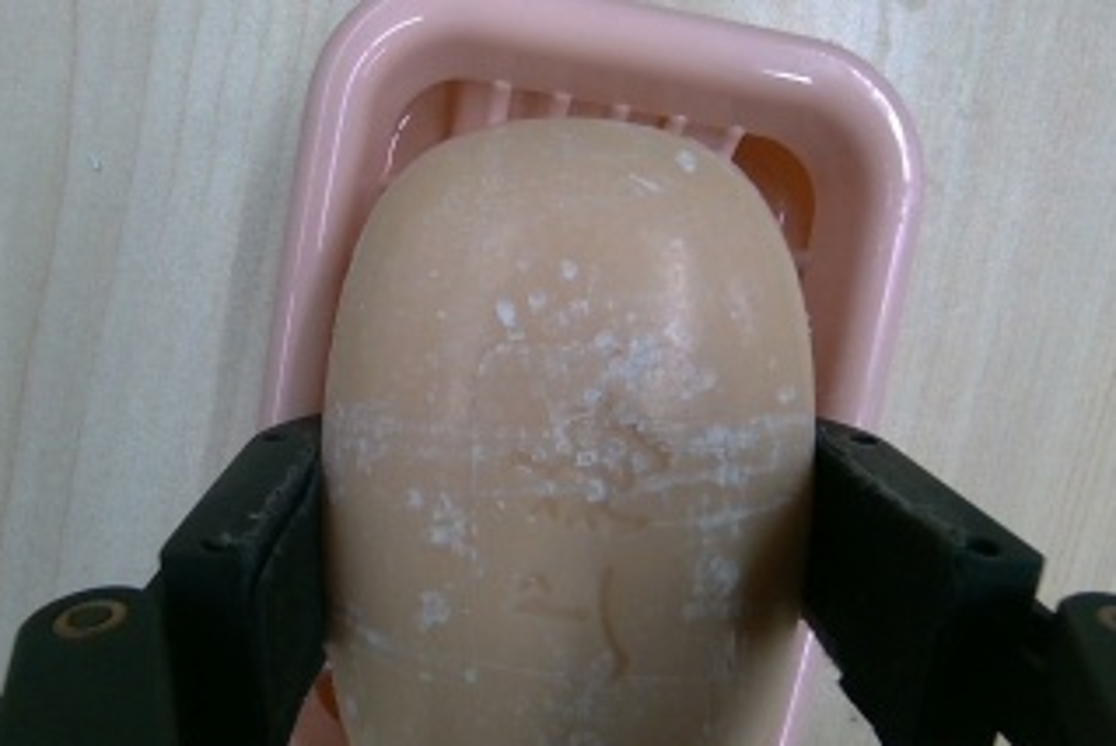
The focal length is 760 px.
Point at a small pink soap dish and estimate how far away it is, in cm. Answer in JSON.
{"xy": [439, 68], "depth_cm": 10.5}
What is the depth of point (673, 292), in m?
0.074
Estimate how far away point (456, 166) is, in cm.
7.9
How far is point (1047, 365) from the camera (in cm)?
14.1
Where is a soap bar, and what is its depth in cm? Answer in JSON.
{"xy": [568, 397], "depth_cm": 7.3}
